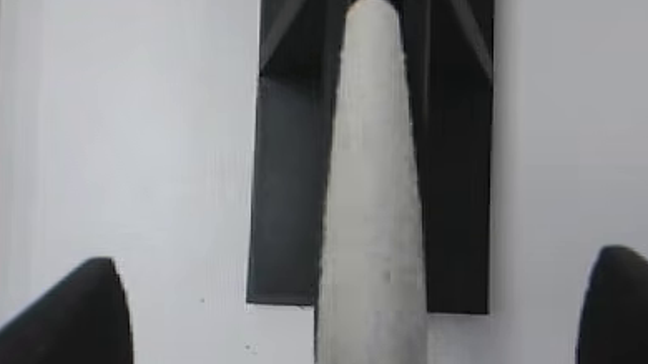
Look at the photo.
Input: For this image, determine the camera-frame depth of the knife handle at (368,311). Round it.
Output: 13 cm
